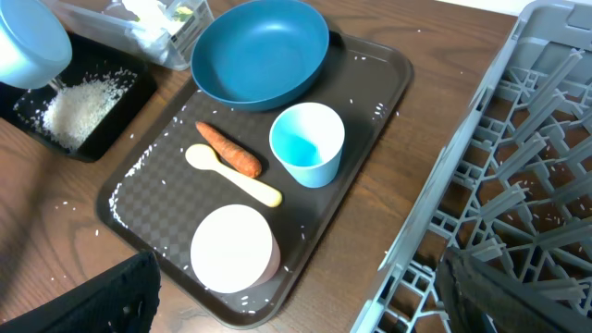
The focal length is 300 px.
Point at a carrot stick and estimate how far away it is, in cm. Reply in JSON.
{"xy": [241, 160], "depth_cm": 37.1}
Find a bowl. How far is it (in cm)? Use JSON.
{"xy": [260, 51], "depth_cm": 47.3}
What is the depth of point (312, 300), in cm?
31.6
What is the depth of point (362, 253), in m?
0.327
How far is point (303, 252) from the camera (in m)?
0.336
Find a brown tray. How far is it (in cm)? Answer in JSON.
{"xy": [161, 208], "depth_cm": 39.2}
